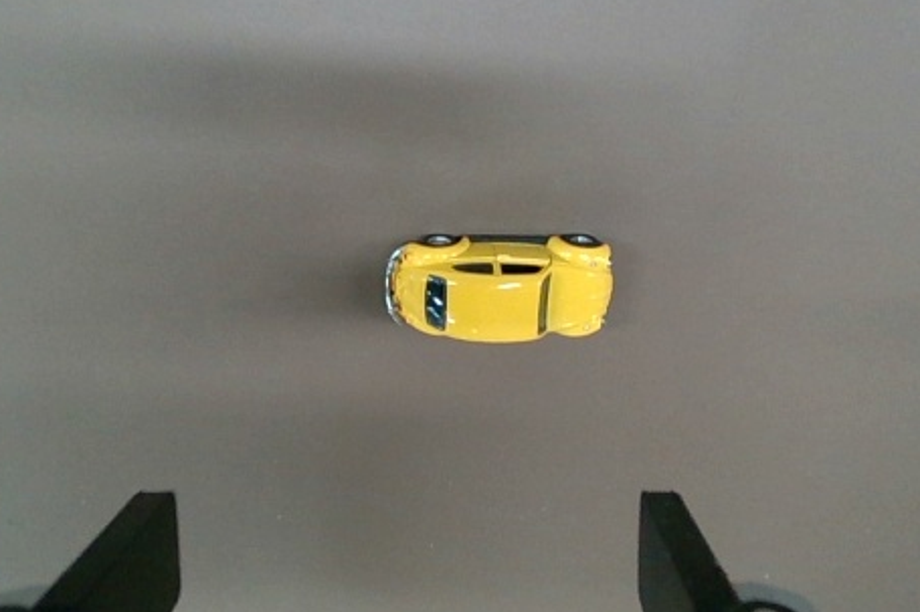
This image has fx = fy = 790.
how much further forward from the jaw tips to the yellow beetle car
19.2 cm
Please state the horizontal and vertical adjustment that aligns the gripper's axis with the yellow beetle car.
right 2.8 cm, up 1.1 cm
